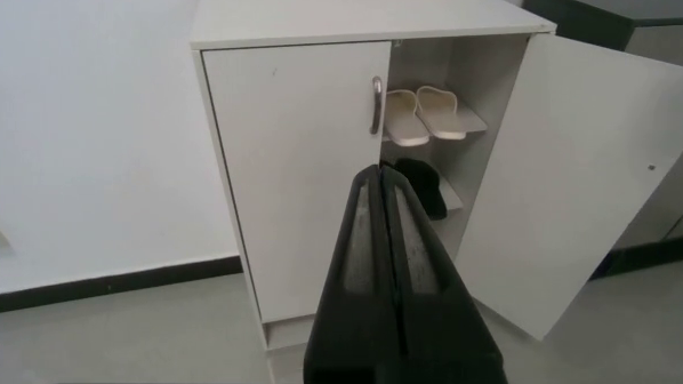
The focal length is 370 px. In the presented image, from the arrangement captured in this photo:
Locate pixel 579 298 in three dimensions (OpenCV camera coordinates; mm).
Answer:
(777, 349, 1174)

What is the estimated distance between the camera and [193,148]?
88.9cm

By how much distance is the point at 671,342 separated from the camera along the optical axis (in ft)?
3.663

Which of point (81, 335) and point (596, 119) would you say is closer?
point (596, 119)

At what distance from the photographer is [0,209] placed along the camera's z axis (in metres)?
0.883

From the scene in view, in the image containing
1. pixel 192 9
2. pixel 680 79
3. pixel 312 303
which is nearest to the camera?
pixel 680 79

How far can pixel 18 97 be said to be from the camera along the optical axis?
738mm

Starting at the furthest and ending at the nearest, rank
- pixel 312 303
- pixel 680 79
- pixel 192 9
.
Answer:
pixel 312 303 > pixel 192 9 > pixel 680 79

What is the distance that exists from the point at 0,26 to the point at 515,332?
55.17 inches

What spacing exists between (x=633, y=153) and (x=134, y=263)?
1.216 m

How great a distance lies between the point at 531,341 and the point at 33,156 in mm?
1373

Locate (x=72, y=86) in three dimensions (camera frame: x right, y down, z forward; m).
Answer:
(-0.539, -0.212, 0.745)

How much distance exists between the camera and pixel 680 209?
1.118m

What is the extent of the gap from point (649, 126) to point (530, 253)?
0.344 metres

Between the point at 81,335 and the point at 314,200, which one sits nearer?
the point at 314,200

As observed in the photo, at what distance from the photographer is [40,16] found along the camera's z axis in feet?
2.174

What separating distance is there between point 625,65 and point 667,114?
0.310ft

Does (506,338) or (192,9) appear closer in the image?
(192,9)

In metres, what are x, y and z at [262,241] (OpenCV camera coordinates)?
(-0.152, 0.095, 0.709)

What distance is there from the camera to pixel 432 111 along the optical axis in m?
0.773

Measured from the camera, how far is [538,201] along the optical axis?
2.374 feet

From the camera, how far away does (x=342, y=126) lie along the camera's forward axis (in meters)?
0.593

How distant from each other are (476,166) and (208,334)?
2.820ft
